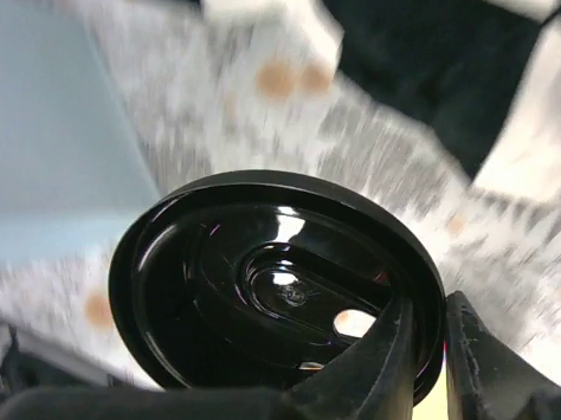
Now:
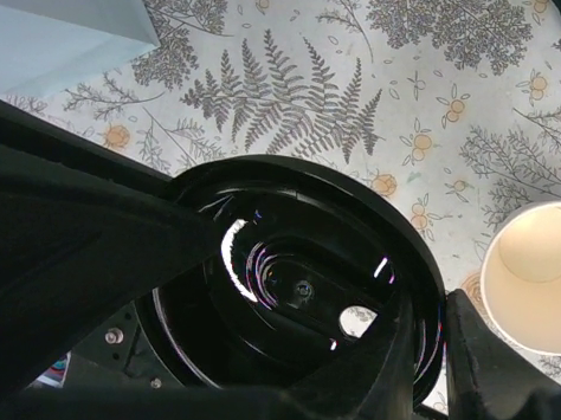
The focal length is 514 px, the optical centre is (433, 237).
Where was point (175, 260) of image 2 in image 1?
moved
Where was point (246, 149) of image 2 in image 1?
hidden
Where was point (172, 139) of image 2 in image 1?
hidden
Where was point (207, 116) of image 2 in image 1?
hidden
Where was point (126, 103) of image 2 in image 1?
hidden
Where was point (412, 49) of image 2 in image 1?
hidden
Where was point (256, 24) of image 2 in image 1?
hidden
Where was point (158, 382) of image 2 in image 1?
out of view
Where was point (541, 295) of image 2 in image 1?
hidden
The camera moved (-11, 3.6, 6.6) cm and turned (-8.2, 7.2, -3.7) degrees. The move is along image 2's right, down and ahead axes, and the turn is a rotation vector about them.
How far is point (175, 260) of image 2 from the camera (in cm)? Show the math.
Same point in image 1: it moved, so can't triangulate
Depth: about 13.1 cm
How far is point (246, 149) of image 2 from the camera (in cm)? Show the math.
Same point in image 1: hidden, so can't triangulate
Depth: about 40.0 cm
